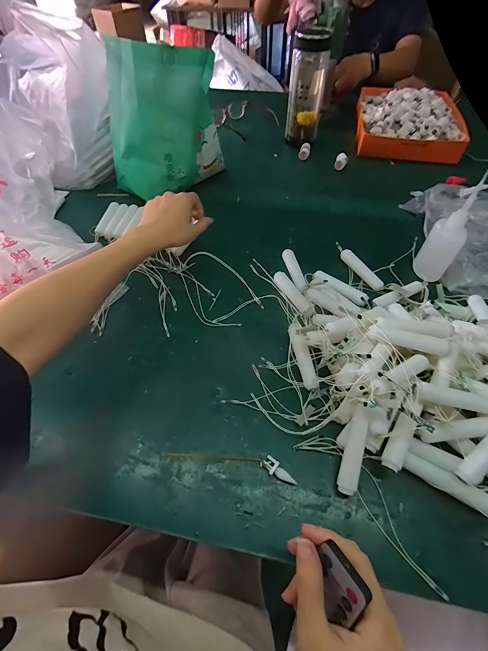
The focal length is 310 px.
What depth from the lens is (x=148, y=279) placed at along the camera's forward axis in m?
0.505

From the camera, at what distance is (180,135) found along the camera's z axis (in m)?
0.544

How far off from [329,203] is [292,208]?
7.3cm

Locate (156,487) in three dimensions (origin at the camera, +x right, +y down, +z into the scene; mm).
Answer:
(-92, 171, 323)

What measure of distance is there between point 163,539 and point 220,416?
1.213 ft

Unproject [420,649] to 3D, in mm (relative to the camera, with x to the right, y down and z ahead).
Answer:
(246, 450, 426)

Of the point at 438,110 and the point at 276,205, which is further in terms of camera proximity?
the point at 438,110

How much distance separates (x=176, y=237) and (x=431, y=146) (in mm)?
628

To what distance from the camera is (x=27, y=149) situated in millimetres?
442

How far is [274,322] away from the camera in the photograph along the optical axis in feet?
1.466

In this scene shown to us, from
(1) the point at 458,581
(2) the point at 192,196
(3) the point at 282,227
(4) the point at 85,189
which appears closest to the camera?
(1) the point at 458,581

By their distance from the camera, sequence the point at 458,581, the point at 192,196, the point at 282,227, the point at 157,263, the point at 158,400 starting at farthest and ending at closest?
the point at 282,227, the point at 157,263, the point at 192,196, the point at 158,400, the point at 458,581

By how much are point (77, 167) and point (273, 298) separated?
19.68 inches

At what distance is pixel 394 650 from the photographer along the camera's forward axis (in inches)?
6.95

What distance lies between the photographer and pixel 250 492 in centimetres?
31.5

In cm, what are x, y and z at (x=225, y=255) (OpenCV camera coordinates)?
(-3.2, -12.1, 52.9)

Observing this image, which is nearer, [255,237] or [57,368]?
[57,368]

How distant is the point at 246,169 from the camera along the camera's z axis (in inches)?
27.89

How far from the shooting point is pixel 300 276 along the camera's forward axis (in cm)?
48.3

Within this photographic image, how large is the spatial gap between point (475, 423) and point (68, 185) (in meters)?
0.823

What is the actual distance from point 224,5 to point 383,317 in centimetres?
247.9

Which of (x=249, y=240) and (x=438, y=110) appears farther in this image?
(x=438, y=110)

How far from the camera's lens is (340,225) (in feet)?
1.891
